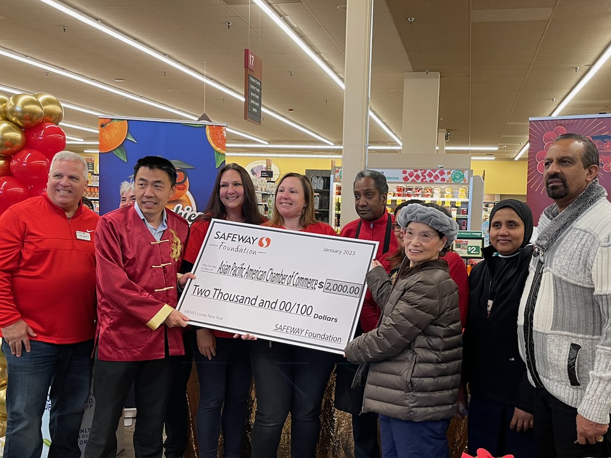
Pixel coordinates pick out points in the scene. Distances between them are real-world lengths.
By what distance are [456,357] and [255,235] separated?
1.23m

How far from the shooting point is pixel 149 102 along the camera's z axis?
595 inches

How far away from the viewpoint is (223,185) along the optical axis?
3165mm

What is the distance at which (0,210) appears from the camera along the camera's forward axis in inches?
151

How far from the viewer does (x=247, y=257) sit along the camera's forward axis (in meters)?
2.95

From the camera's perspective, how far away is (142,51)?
33.8ft

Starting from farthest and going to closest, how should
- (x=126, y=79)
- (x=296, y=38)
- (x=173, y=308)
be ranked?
(x=126, y=79)
(x=296, y=38)
(x=173, y=308)

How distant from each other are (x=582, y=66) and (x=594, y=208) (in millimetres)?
9311

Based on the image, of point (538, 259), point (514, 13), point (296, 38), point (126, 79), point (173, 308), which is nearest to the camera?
point (538, 259)

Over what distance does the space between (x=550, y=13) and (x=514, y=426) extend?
673cm

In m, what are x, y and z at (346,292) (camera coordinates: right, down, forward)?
(0.20, 0.31, 2.71)

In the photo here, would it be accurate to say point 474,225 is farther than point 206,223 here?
Yes

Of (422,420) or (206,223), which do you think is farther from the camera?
(206,223)

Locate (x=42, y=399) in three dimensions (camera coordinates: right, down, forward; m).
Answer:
(-1.35, 0.88, 2.99)

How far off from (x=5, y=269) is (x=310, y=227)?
1.52 metres

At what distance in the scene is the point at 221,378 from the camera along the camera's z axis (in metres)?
3.12

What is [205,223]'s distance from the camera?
3.18 meters

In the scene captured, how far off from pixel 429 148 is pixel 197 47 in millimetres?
4514

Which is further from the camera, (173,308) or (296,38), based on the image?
(296,38)

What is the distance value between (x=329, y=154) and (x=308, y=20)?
656 inches

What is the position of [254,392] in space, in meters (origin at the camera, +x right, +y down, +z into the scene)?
(-0.31, 0.99, 3.41)

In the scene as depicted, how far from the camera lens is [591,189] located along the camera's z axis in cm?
189

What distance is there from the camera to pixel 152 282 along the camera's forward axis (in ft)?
9.40
